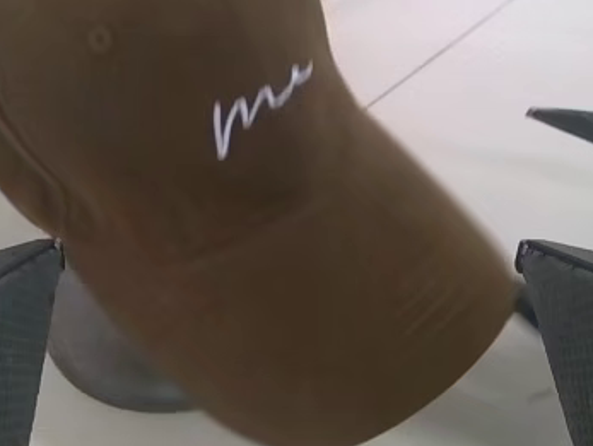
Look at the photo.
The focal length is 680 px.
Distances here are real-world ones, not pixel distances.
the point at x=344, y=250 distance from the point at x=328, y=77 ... 56 mm
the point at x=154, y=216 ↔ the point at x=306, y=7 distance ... 81 mm
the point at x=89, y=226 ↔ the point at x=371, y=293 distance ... 91 mm
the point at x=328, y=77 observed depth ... 218 mm
